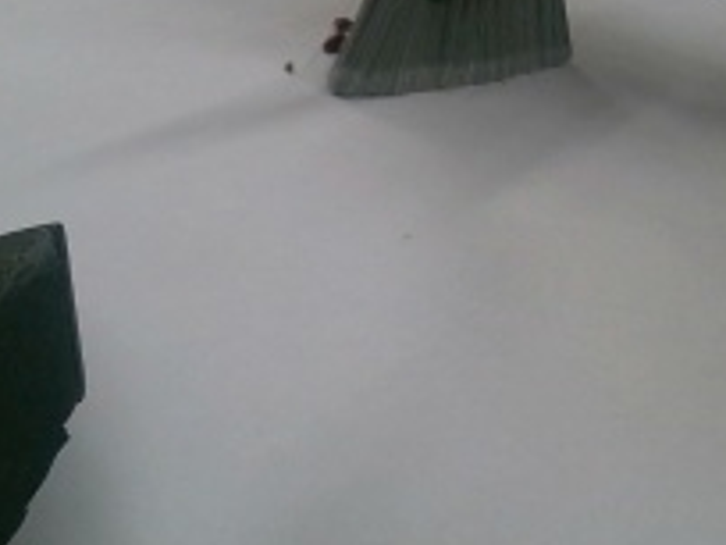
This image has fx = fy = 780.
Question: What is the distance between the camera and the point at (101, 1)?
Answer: 36.4 centimetres

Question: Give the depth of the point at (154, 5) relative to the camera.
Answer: 37.2 centimetres

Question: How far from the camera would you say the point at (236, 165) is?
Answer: 28.6 centimetres

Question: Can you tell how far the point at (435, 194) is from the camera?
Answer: 29.5 centimetres

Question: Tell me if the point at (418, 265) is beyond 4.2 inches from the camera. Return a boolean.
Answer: true

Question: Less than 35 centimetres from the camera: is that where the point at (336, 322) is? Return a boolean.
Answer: true

